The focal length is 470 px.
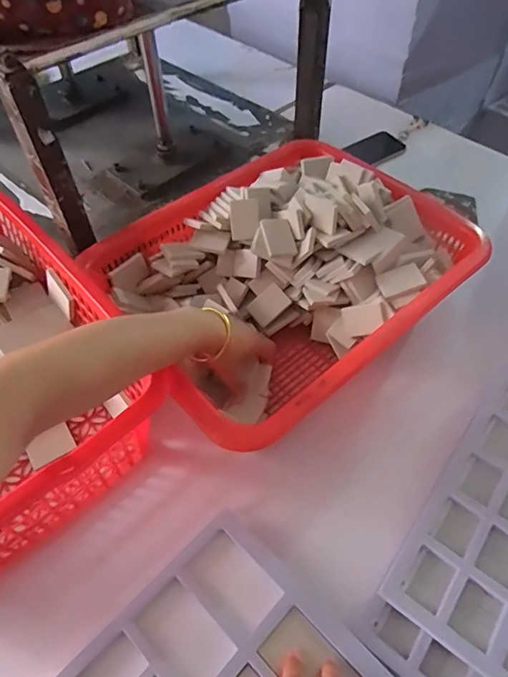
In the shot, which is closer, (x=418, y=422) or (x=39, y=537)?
(x=39, y=537)

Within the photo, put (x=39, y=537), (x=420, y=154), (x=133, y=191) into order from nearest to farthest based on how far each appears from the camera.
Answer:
(x=39, y=537) → (x=133, y=191) → (x=420, y=154)

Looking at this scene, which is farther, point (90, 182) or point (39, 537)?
point (90, 182)

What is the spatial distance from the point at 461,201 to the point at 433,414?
42.7cm

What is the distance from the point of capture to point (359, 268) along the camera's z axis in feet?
1.963

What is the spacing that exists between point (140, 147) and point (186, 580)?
73.5 centimetres

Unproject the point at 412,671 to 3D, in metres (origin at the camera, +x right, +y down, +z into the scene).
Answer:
(0.147, 0.310, 0.434)

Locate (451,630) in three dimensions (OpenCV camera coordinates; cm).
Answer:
(18.8, 27.8, 44.4)

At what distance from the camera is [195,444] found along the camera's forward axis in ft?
1.952

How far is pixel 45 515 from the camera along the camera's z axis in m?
0.542

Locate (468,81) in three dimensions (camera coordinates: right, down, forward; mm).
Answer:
(578, -692, 1259)

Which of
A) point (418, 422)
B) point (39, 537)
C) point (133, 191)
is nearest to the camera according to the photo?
point (39, 537)

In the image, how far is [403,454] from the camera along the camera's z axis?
57.3cm

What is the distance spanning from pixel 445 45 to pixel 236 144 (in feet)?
2.091

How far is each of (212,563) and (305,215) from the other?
0.428 metres

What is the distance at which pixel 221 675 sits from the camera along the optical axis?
0.424 meters

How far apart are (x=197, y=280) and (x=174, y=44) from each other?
0.814 m

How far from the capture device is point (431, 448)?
57.1 centimetres

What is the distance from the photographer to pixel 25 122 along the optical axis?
499 mm

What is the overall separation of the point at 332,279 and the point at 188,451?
287mm

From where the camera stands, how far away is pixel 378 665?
43.5cm

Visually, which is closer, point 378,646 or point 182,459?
point 378,646

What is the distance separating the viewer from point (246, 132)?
88.8 cm
